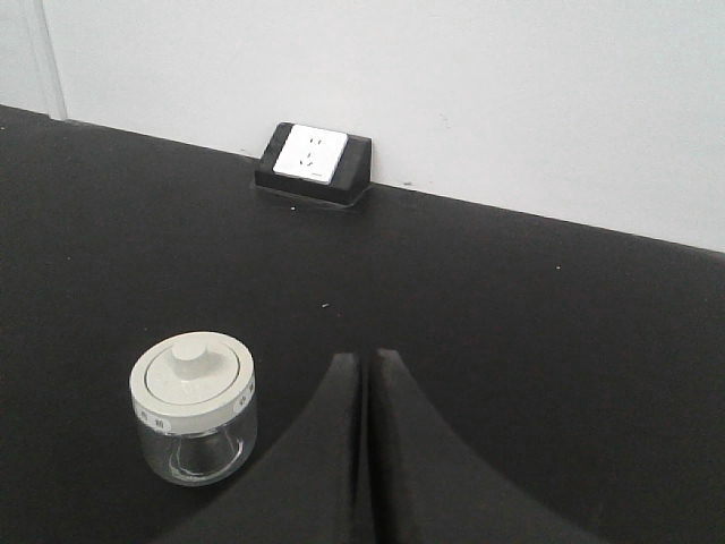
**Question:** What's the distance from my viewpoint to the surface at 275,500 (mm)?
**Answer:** It's 67 millimeters away.

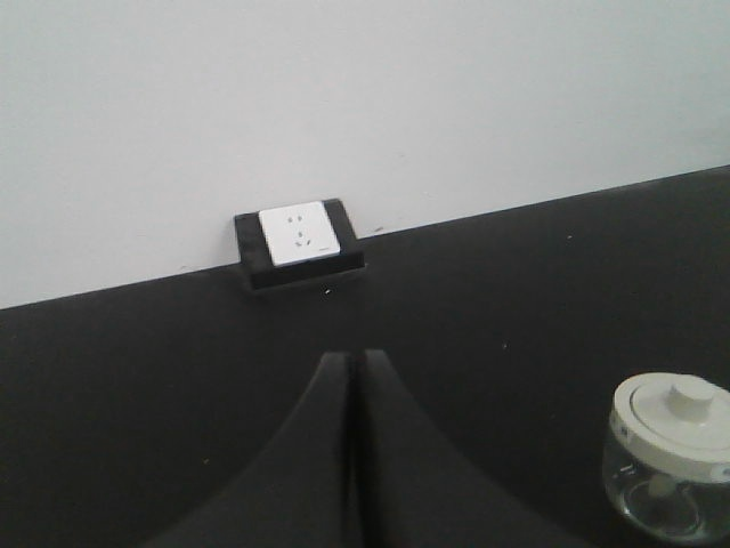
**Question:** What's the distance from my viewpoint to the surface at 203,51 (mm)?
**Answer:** It's 646 millimeters away.

